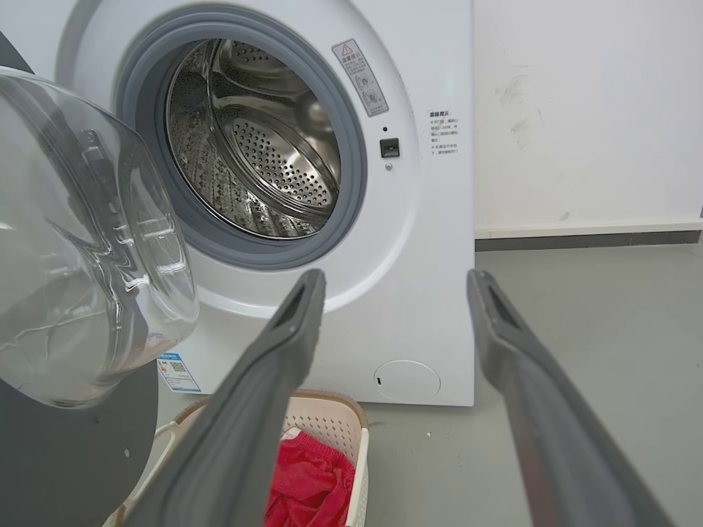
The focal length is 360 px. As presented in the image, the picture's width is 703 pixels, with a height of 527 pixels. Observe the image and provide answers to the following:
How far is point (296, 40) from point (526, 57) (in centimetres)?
66.4

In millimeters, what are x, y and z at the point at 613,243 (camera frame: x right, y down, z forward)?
(756, -58, 982)

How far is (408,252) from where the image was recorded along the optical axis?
0.48 m

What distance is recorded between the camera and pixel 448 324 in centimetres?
53.1

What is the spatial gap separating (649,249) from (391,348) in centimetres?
87.9

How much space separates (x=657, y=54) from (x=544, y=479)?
107.1cm

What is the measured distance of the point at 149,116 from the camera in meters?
0.52

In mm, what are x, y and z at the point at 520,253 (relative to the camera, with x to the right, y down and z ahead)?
(502, -30, 1048)

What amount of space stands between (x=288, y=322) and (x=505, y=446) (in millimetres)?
623

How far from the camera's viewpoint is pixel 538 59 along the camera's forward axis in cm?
80.1

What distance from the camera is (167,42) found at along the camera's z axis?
0.44 meters

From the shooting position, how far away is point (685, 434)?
525 millimetres

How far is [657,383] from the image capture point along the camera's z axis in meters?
0.61

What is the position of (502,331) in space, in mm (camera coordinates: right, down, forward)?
(35, 16, 82)

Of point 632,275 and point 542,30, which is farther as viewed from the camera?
point 632,275

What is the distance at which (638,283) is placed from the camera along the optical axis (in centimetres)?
84.2

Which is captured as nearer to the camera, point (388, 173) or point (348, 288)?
point (388, 173)

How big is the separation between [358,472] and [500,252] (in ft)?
2.73

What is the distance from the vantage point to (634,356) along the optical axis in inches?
26.34

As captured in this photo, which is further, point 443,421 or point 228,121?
point 228,121

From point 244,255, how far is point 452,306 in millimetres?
322

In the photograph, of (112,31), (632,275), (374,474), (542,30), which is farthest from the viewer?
(632,275)

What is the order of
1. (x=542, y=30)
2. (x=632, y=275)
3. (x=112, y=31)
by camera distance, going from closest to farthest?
(x=112, y=31) < (x=542, y=30) < (x=632, y=275)
